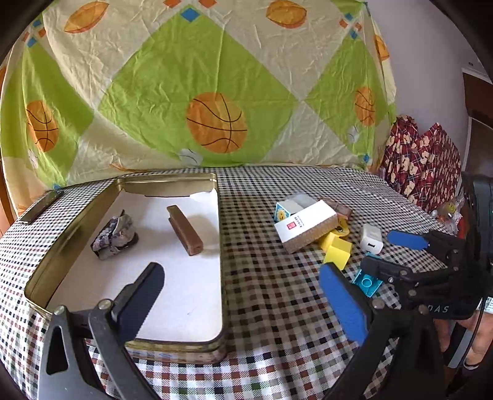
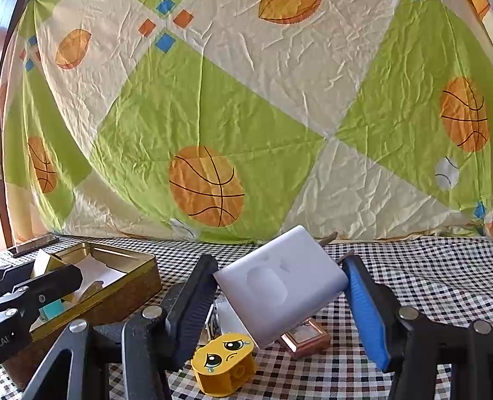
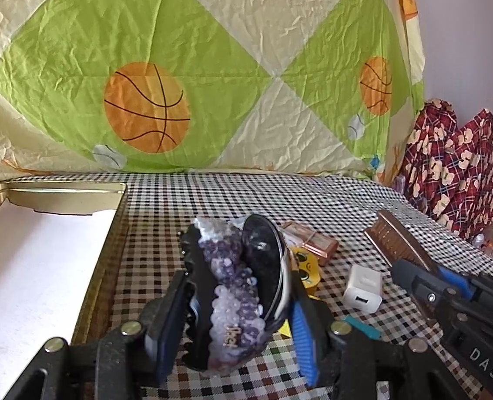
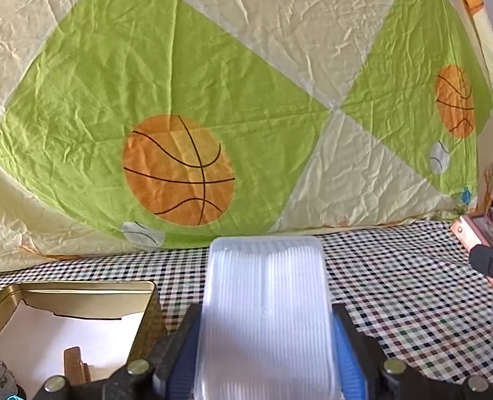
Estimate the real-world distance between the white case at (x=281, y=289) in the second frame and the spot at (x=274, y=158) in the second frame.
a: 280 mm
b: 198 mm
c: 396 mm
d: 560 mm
c
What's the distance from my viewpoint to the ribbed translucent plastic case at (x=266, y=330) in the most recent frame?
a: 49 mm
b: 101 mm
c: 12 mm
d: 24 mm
b
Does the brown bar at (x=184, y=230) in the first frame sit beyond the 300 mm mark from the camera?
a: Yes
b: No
b
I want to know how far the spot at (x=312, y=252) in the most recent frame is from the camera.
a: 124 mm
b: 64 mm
a
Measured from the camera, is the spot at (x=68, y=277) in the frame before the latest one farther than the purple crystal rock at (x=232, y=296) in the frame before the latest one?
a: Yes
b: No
a
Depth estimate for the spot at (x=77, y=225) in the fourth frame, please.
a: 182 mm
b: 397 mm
b
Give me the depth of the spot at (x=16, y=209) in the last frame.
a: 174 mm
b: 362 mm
b
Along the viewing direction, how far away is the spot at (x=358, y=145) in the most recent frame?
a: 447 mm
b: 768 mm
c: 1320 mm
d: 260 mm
a
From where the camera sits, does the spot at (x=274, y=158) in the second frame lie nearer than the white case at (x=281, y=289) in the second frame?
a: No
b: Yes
a
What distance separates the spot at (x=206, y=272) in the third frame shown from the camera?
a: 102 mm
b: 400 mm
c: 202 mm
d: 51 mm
a
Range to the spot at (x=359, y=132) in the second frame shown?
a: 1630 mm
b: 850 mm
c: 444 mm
c
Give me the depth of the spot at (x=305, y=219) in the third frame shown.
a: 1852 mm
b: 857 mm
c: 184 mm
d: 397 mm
d
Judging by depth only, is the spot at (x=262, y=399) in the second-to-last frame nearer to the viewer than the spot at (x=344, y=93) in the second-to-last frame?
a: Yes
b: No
a
